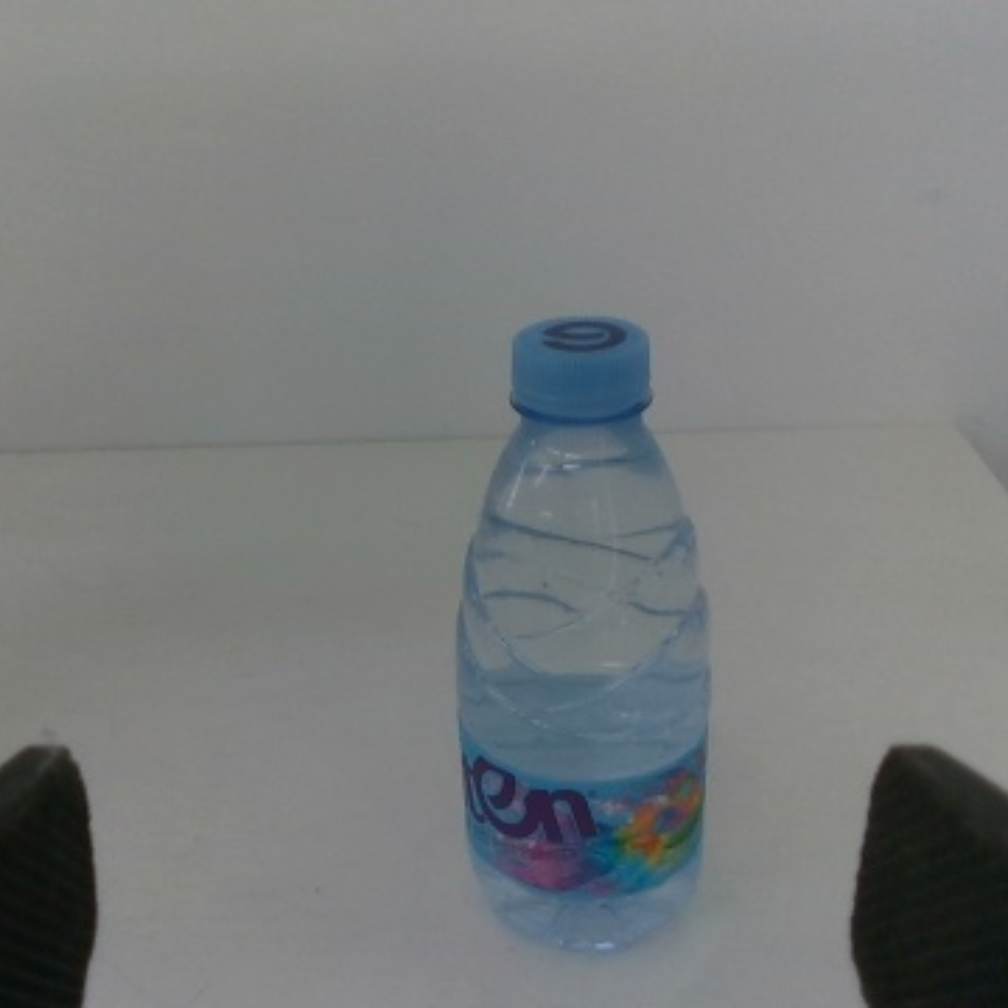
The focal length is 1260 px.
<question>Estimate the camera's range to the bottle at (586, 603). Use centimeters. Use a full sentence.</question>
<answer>The distance from the camera to the bottle at (586, 603) is 29.5 centimeters.</answer>
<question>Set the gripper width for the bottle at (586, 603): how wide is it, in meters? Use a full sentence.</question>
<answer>Side to side, the width of the bottle at (586, 603) is about 0.060 meters.</answer>
